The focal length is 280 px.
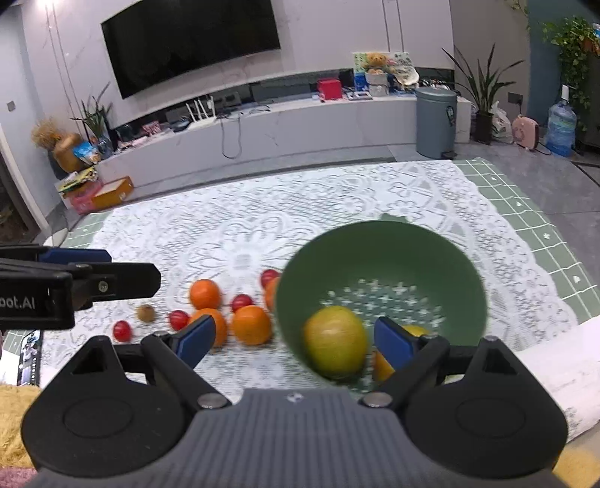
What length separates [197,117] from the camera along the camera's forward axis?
5.777 feet

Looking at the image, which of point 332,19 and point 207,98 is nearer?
point 332,19

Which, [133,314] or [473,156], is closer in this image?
[133,314]

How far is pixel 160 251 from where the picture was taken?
19.14 inches

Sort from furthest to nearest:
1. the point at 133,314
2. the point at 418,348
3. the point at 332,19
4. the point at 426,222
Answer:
1. the point at 332,19
2. the point at 426,222
3. the point at 133,314
4. the point at 418,348

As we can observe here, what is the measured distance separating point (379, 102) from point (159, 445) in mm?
1816

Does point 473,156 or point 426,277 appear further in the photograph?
point 473,156

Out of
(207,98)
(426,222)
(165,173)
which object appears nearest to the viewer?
(426,222)

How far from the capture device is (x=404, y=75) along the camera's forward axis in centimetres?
148.8

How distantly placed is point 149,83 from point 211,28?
603mm

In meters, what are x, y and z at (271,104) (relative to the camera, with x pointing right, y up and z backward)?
(-0.166, 1.009, -1.726)

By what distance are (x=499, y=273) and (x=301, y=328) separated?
0.28 meters

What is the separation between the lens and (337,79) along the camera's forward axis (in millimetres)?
1665

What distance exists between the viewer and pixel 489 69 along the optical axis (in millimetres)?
1300

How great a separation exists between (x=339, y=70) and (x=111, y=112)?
182.1cm

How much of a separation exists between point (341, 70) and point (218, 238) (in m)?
1.70

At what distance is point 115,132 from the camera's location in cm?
190.3

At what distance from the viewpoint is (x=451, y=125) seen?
1.31 metres

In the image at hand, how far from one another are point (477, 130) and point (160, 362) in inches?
85.47

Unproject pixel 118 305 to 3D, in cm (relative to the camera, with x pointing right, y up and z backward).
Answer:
(-29.6, -8.7, -39.6)

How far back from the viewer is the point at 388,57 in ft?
4.78

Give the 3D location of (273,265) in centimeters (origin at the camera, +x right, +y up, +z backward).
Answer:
(-3.2, -1.8, -40.6)

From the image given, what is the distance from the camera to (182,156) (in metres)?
1.76
